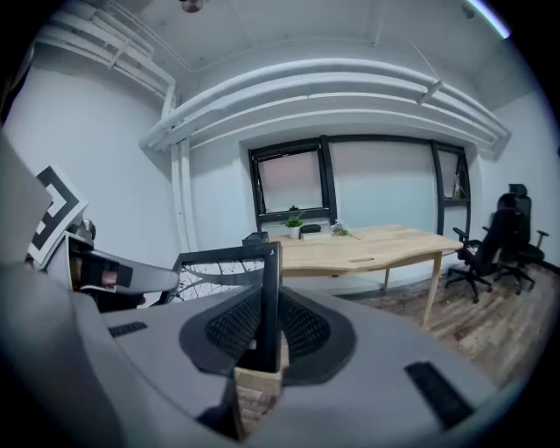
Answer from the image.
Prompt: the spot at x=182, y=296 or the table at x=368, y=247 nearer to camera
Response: Comparing how far the spot at x=182, y=296 and the table at x=368, y=247 are from the camera, the nearer is the spot at x=182, y=296.

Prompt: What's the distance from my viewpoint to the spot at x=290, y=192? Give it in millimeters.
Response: In camera coordinates, the spot at x=290, y=192 has a depth of 1678 mm.

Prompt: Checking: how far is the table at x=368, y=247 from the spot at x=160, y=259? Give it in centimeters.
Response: The distance of the table at x=368, y=247 from the spot at x=160, y=259 is about 208.3 cm.

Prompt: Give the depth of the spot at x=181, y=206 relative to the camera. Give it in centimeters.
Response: Along the camera's viewing axis, the spot at x=181, y=206 is 131.9 cm out.

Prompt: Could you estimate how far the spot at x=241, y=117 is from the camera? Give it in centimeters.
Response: The spot at x=241, y=117 sits 112.5 cm from the camera.

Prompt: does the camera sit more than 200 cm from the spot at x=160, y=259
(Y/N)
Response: N

